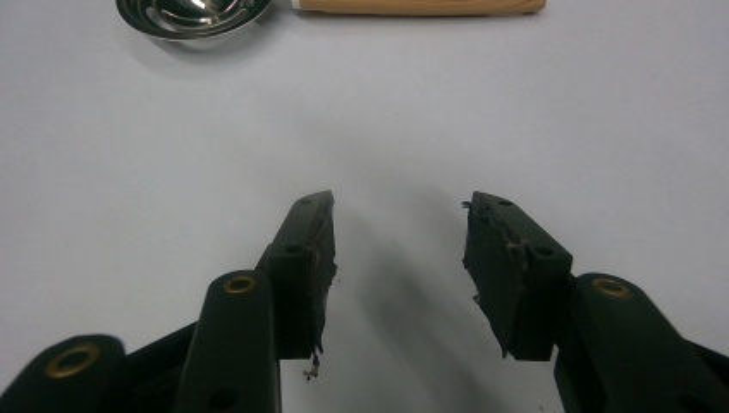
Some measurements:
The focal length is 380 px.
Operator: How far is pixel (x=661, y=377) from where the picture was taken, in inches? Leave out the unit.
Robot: 1.9
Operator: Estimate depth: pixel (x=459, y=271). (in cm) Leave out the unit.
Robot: 13.4
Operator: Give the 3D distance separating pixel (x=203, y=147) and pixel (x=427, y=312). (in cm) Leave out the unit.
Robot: 11.2
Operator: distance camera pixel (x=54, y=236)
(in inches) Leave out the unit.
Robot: 5.5
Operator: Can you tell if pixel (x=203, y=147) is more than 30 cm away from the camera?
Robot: Nope
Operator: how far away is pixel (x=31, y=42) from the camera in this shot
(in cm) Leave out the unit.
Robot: 18.3
